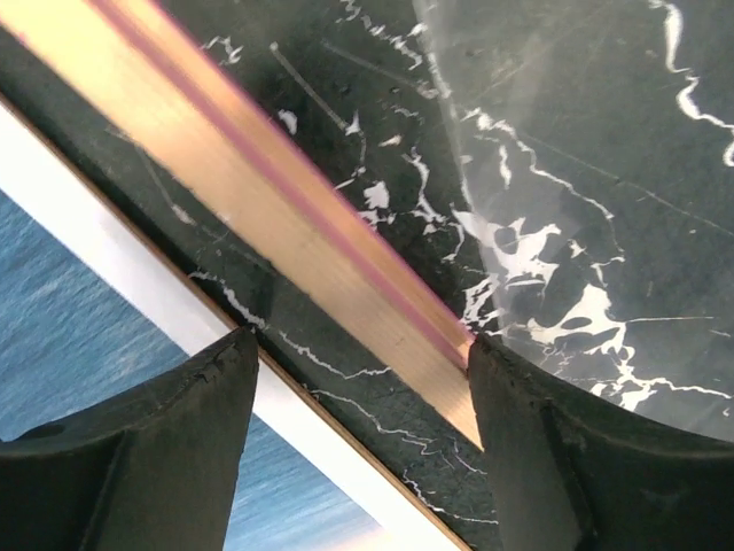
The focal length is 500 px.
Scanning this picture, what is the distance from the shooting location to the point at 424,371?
6.39 inches

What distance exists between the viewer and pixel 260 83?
0.120 m

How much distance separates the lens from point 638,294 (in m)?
0.161

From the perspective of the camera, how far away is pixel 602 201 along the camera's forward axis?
14.3 cm

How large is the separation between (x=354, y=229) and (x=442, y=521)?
0.147 m

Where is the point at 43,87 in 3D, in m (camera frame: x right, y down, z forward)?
(-0.076, -0.044, 0.116)

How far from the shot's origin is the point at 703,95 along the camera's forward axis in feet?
0.425

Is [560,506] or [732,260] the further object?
[732,260]

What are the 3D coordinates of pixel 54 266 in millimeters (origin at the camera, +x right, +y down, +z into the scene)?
(-87, -2, 137)

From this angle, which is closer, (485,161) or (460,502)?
(485,161)

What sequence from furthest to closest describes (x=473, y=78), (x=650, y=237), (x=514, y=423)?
(x=650, y=237) → (x=473, y=78) → (x=514, y=423)

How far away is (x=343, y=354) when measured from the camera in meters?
0.165

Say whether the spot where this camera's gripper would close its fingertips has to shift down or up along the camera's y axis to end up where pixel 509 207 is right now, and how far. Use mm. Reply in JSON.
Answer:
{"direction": "up", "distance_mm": 39}

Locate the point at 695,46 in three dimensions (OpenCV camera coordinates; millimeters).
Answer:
(82, -57, 123)

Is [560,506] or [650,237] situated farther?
[650,237]

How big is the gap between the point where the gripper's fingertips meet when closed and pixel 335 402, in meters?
0.038

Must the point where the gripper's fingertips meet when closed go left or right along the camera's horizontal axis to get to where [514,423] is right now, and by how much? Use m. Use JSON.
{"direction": "right", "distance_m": 0.032}

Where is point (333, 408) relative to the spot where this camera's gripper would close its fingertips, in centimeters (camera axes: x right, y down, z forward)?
(-1.0, 2.8, 2.7)

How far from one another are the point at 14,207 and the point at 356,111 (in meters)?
0.092

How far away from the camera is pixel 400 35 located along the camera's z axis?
0.117 metres

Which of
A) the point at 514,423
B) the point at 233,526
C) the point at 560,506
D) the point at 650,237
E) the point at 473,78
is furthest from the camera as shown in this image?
the point at 233,526

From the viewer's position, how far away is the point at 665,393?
186 mm

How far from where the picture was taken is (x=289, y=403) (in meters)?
0.170

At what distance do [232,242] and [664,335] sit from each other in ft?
0.487

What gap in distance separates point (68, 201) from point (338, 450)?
121 millimetres

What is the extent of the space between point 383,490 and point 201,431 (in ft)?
0.389
